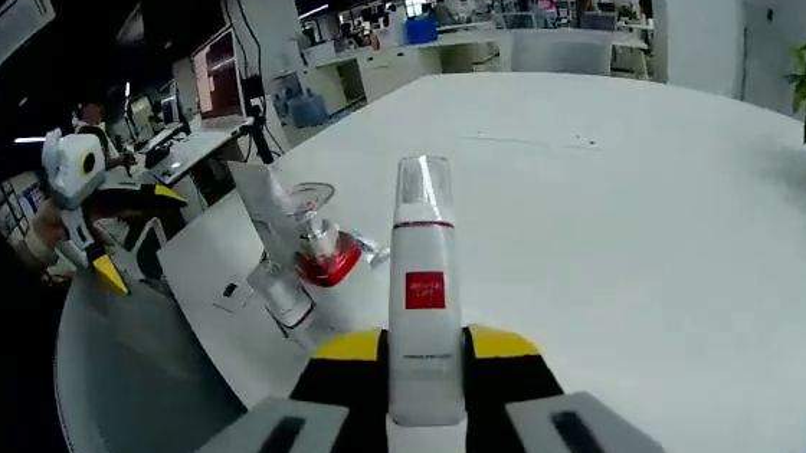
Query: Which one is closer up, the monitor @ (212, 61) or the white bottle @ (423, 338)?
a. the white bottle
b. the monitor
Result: a
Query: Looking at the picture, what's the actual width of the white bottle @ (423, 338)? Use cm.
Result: 2.5 cm
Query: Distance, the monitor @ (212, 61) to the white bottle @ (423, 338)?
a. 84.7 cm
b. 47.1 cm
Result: a
